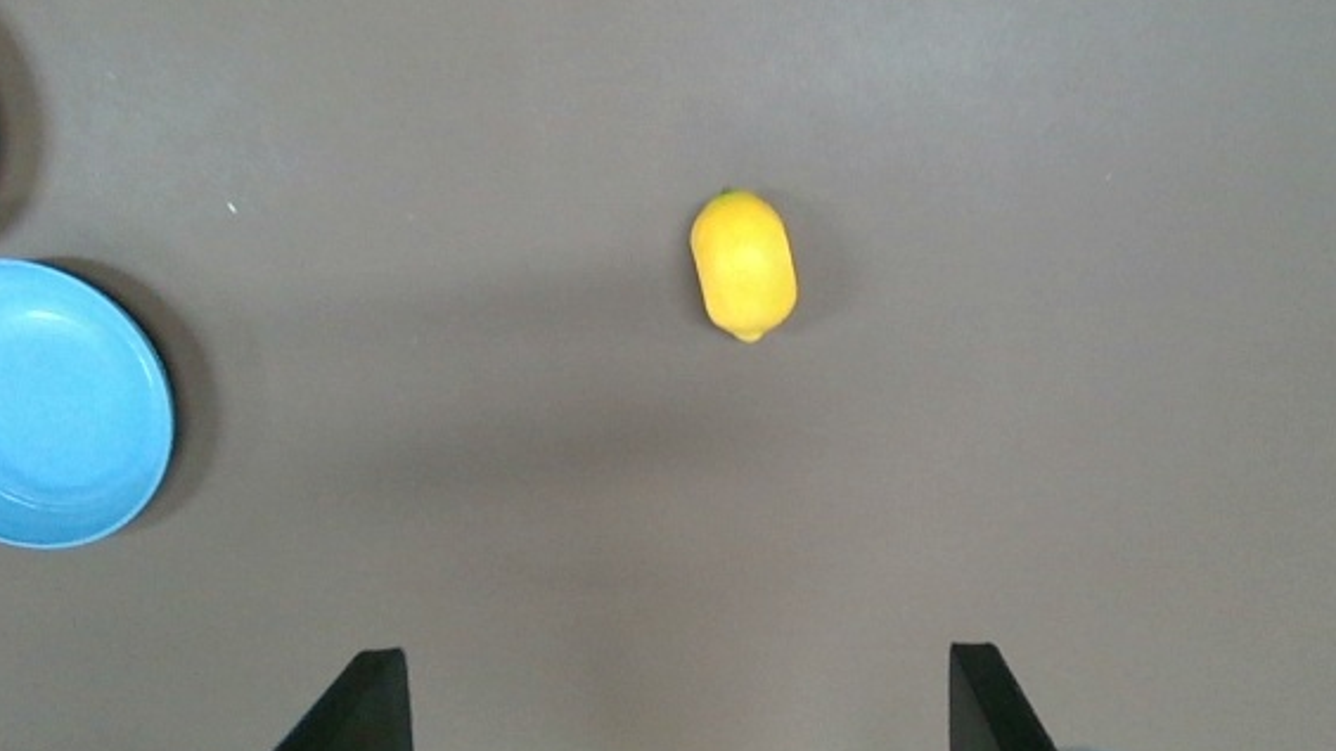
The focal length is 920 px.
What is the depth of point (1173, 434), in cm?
59.9
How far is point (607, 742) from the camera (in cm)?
66.6
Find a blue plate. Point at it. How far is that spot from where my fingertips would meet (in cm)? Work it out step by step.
Where the fingertips would meet: pixel (679, 662), depth ≈ 16.4 cm
Blue plate: pixel (60, 403), depth ≈ 61.0 cm
Forward = object depth - fingertip depth = 61.0 - 16.4 = 44.6 cm
Right of the fingertips ≈ -44.6 cm
Down from the fingertips ≈ -0.9 cm
Straight-line distance = sqrt(forward^2 + right^2 + down^2) = sqrt(44.6^2 + (-44.6)^2 + (-0.9)^2) = 63.1 cm
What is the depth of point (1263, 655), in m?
0.63
